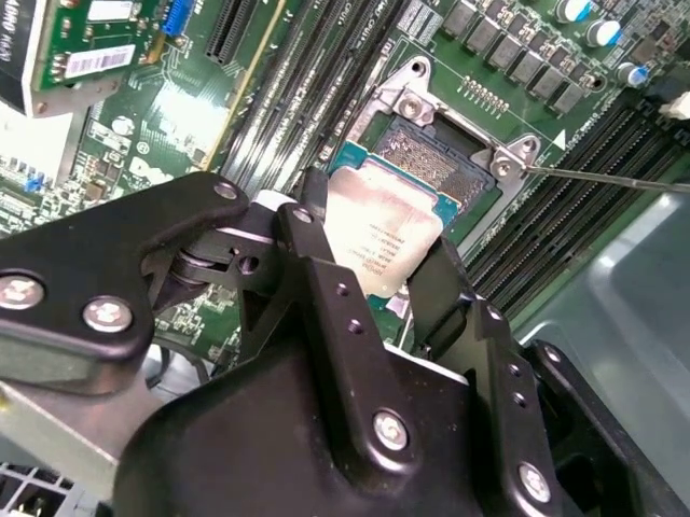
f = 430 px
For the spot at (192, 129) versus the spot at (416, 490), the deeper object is the spot at (192, 129).
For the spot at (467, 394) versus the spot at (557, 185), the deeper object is the spot at (557, 185).
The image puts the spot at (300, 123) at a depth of 6.9 inches.
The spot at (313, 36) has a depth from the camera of 6.2 inches.
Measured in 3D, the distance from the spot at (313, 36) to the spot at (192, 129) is 2.5 inches.
